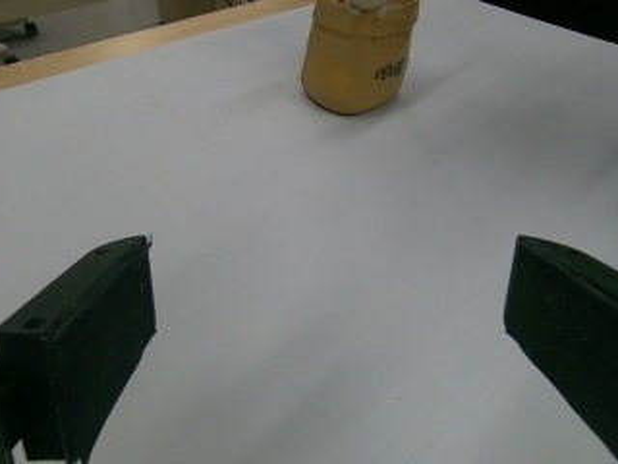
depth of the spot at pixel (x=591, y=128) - 0.34 m
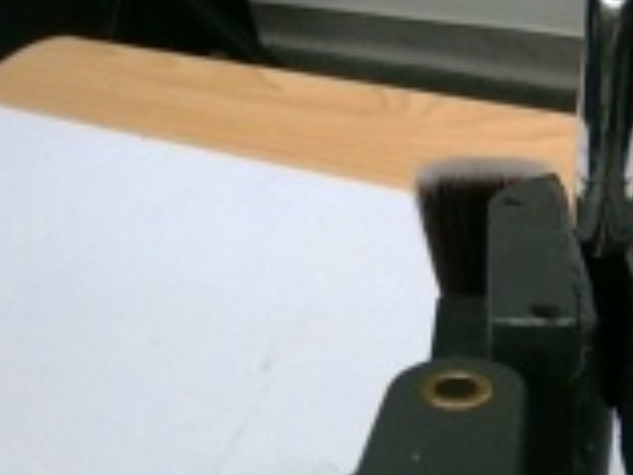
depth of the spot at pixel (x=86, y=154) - 0.45 m
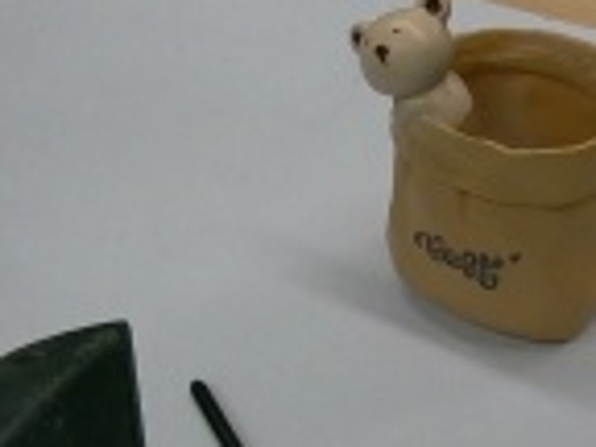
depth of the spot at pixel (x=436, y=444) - 0.26 m
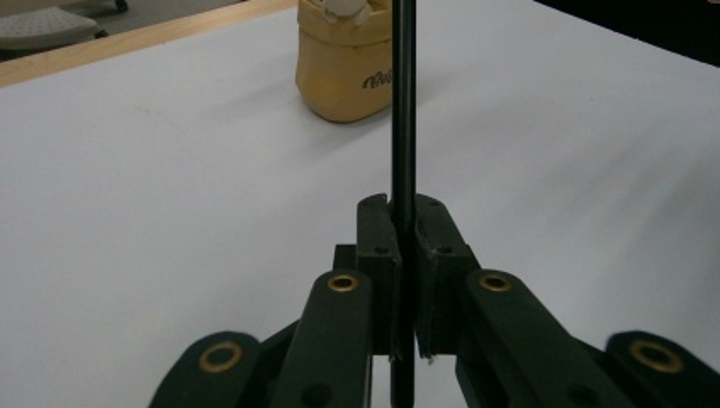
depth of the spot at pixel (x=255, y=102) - 0.29 m
